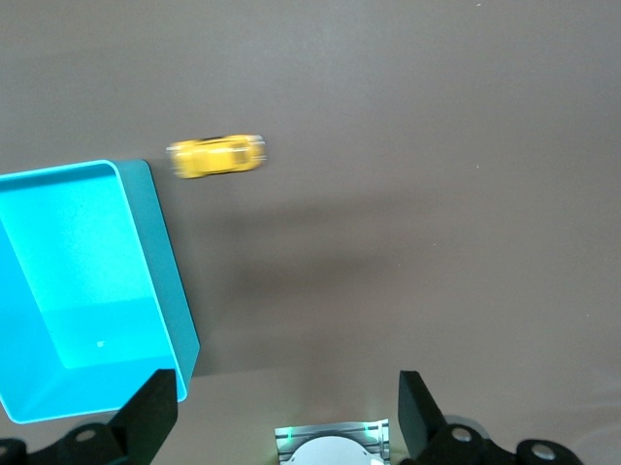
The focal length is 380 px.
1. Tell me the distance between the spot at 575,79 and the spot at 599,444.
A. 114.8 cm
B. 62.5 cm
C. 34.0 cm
B
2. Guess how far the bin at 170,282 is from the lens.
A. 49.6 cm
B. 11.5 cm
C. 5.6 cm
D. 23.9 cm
A
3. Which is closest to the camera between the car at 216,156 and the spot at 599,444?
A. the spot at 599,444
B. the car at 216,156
B
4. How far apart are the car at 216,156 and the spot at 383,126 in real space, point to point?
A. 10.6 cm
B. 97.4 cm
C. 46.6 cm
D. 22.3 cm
D
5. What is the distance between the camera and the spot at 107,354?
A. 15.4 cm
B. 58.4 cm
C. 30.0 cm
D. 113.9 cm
B
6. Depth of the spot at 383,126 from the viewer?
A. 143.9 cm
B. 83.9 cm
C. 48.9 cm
C
